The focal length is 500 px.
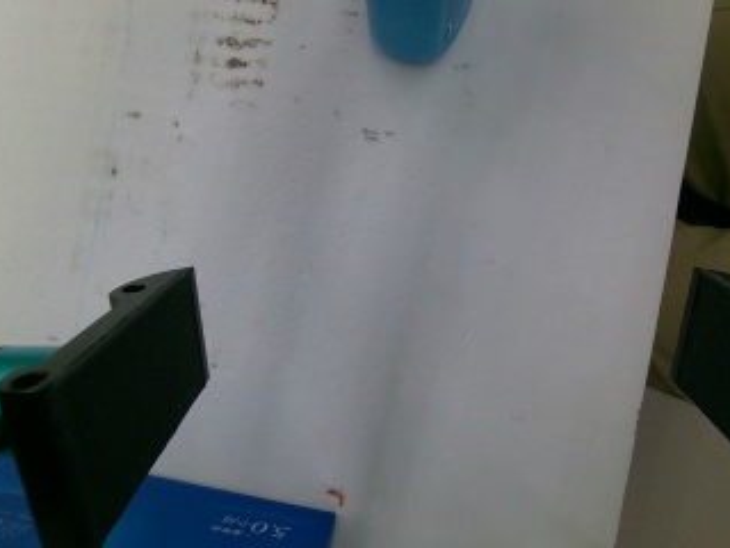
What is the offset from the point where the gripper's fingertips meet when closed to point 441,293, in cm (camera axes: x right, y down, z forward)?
(2.3, 0.3, 14.1)

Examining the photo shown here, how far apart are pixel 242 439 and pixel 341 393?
0.057 m

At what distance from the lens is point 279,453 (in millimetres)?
260

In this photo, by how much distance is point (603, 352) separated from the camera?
24.6 centimetres

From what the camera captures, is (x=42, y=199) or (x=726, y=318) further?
(x=42, y=199)

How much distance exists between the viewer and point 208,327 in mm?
264

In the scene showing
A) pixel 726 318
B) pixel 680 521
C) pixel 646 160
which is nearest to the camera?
pixel 726 318

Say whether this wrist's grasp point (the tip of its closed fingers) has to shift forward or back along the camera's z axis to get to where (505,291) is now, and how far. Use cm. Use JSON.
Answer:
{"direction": "forward", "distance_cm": 13.8}

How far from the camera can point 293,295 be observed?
0.854 feet

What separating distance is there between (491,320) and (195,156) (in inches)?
6.97

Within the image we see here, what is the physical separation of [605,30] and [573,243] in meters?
0.111

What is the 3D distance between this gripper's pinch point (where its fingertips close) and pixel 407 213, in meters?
0.148

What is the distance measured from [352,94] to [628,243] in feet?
0.531

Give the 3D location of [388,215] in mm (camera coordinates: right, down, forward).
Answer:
(13, -30, 256)

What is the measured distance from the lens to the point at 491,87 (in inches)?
9.93

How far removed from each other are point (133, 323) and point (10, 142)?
0.262 meters

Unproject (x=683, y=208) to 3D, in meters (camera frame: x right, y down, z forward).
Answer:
(0.310, -0.063, 0.461)

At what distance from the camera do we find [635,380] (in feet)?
0.802

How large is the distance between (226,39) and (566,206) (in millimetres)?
198

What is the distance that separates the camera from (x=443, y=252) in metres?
0.254

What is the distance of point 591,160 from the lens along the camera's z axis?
9.75 inches

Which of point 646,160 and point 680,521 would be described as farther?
point 680,521

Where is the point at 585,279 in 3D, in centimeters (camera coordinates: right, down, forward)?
(11.3, 0.3, 24.7)

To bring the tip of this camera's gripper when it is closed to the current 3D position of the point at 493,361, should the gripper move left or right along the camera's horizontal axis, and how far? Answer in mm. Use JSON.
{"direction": "right", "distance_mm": 50}

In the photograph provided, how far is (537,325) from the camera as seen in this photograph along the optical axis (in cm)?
24.9

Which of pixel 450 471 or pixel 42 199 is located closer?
pixel 450 471

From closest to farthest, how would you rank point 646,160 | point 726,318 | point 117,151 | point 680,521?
point 726,318 → point 646,160 → point 117,151 → point 680,521
